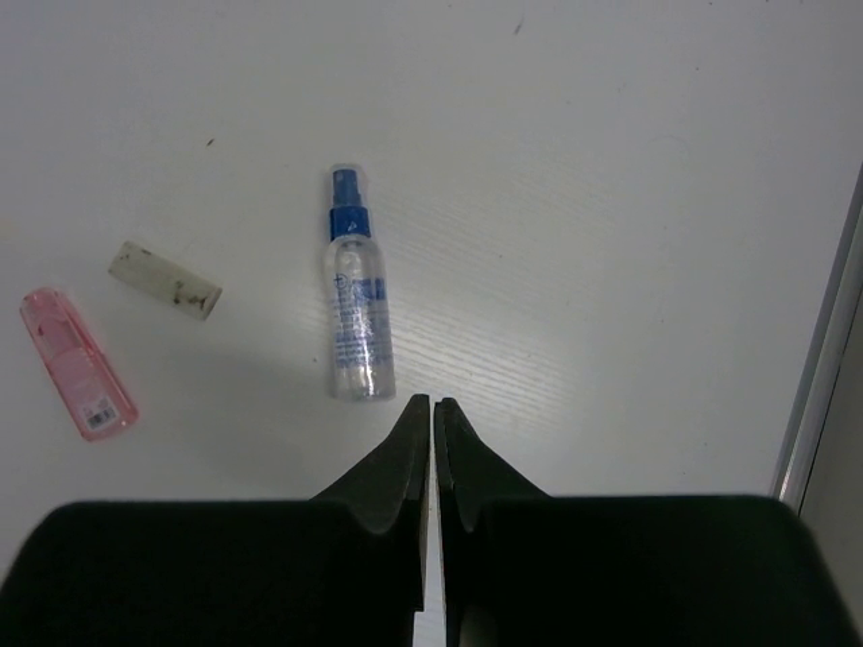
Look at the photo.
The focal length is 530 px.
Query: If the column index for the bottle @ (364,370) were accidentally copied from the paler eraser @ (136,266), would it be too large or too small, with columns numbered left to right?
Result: Too small
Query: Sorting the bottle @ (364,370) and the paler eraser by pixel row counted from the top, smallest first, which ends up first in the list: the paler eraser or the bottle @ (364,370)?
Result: The paler eraser
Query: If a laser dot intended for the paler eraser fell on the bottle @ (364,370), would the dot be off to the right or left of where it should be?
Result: Right
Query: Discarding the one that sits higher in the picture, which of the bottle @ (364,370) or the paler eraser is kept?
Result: The bottle
